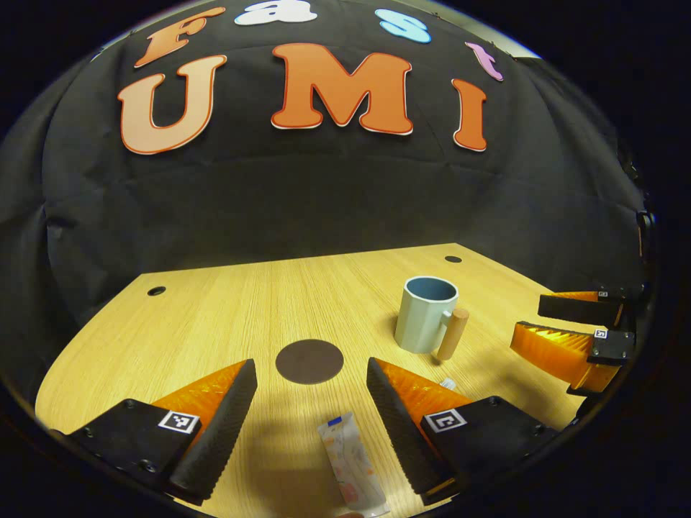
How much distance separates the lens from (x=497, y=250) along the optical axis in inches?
32.88

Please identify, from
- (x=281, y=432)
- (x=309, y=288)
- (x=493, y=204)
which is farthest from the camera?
(x=493, y=204)

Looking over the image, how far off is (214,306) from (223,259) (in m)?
0.24

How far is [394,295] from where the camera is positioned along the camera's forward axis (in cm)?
43.0

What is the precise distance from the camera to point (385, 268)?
548 millimetres

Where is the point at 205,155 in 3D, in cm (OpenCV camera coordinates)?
(-30.5, -27.3, 40.2)

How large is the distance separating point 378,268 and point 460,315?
1.101 ft

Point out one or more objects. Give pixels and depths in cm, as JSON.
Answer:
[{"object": "light wooden desktop", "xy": [224, 316], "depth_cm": 33.0}]

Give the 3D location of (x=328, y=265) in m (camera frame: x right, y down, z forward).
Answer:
(-0.041, 0.017, 0.565)

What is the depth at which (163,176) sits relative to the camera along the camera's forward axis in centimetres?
38.8

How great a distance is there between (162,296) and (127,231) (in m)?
0.28

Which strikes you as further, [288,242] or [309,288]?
[288,242]

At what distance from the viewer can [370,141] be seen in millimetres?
503

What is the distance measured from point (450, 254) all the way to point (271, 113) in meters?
0.64

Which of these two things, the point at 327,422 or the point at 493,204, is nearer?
the point at 327,422

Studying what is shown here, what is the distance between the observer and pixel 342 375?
0.789ft

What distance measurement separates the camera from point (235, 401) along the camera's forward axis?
3.21 inches

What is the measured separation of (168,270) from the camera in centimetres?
51.0
